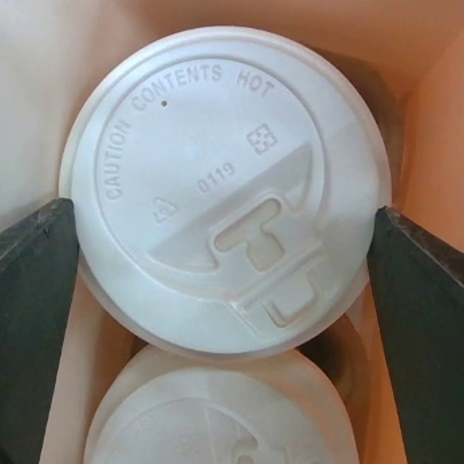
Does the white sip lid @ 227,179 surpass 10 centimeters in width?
Nope.
